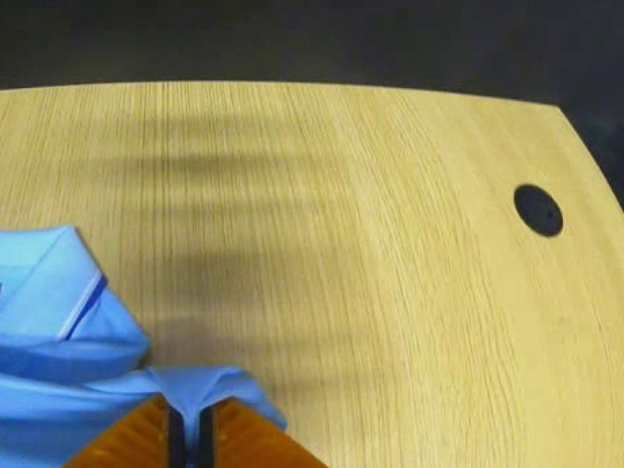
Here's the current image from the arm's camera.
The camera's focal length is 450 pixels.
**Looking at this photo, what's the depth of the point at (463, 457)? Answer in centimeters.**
Looks like 21.3 cm.

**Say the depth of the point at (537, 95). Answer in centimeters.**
The camera is 42.8 cm from the point at (537, 95).

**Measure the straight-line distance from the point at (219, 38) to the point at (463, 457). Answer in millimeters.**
Close to 352 mm.

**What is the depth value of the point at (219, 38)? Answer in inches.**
Maybe 11.1 in.

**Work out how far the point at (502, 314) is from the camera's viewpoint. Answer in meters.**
About 0.275 m from the camera.

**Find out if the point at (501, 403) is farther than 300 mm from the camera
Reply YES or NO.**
NO

